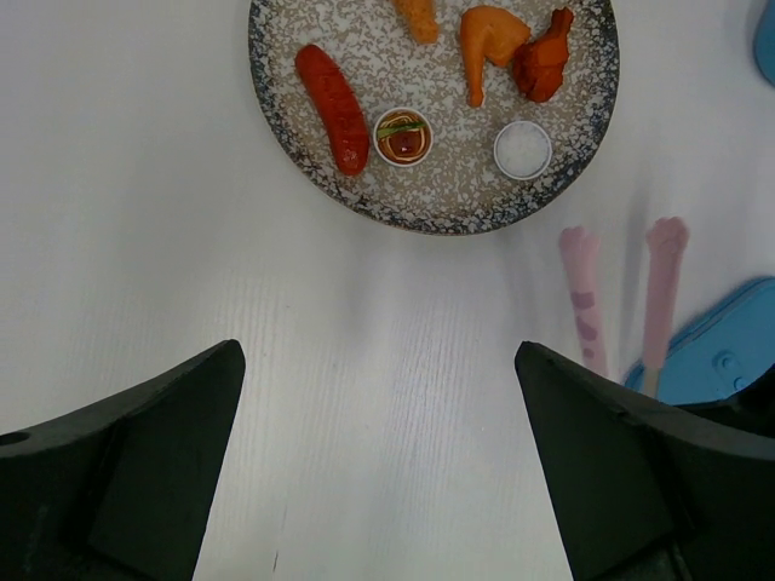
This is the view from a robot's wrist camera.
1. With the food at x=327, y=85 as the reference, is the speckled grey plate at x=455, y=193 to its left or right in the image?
Right.
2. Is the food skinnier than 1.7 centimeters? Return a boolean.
False
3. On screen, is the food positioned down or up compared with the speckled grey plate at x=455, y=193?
Up.
